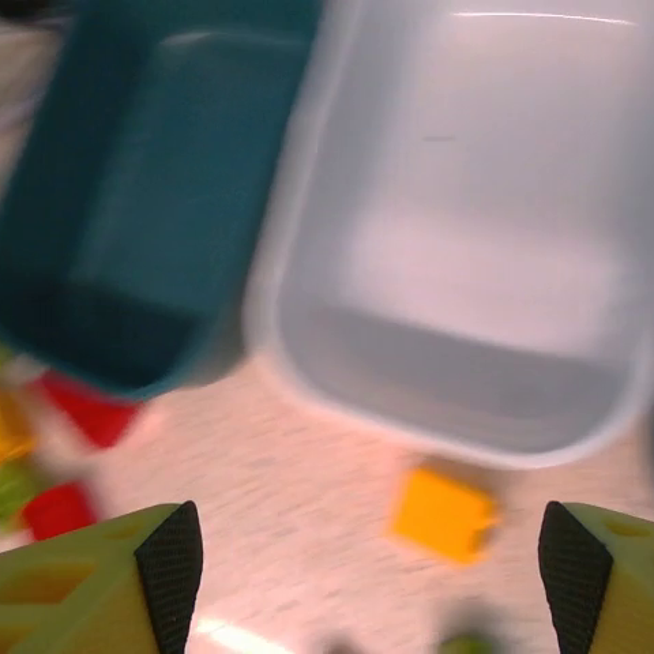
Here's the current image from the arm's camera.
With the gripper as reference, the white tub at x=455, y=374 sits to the right.
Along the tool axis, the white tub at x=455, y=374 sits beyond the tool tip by 0.166 metres.
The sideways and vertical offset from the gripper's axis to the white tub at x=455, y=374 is 0.045 metres right and 0.066 metres down.
